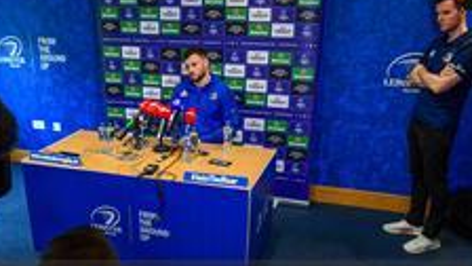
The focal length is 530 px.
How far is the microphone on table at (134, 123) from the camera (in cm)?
386.1
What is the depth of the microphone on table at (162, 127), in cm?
379.1
